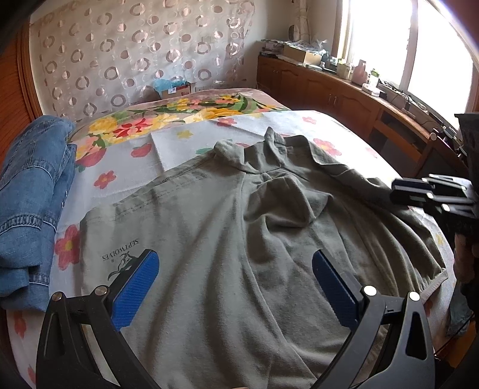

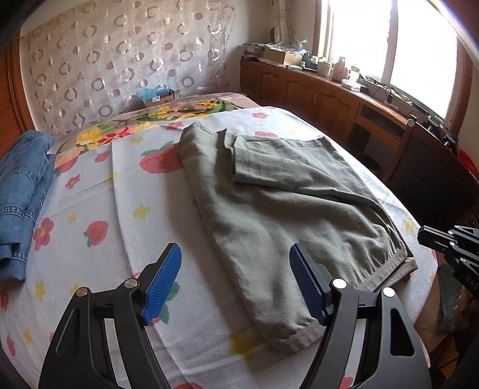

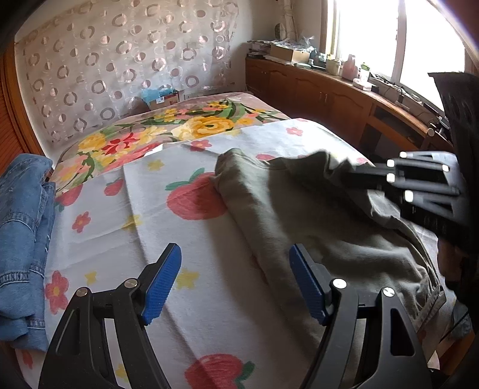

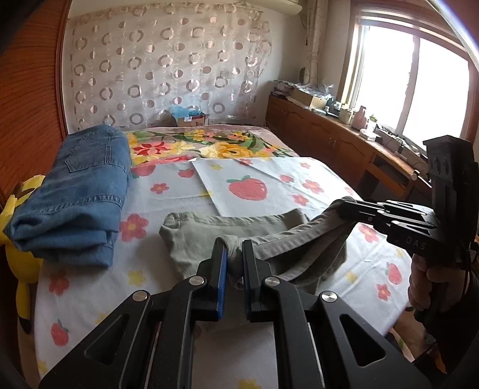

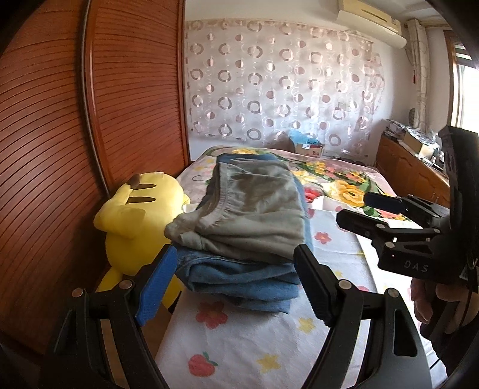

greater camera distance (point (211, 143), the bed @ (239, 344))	Point (211, 143).
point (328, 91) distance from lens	142.6cm.
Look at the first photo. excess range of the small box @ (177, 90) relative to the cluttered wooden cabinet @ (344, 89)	38.1cm.
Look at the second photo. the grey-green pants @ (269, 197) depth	18.4cm.
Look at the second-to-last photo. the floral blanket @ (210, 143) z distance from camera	108.0cm.
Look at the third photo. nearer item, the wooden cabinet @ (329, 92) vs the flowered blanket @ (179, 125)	The flowered blanket.
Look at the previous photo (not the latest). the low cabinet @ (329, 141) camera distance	137.4cm.
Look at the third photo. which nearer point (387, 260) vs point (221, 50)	Point (387, 260).
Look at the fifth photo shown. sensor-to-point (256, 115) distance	174.3cm.
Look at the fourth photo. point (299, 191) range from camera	36.2cm.
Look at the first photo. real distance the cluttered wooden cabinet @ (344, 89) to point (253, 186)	134.0cm.
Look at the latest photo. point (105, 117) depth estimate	46.3cm.
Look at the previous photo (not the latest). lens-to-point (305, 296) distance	7.0cm.
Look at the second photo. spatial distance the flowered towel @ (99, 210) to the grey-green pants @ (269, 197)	19.4cm.
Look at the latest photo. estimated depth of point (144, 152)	71.4cm.
